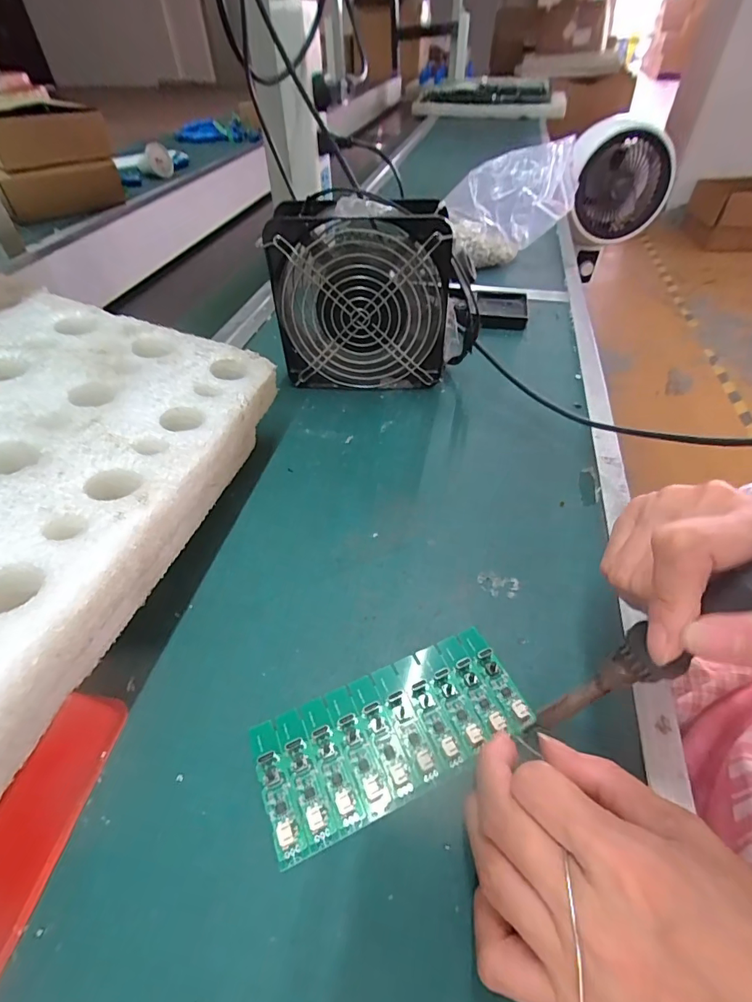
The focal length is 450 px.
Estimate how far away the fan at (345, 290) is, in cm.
40.8
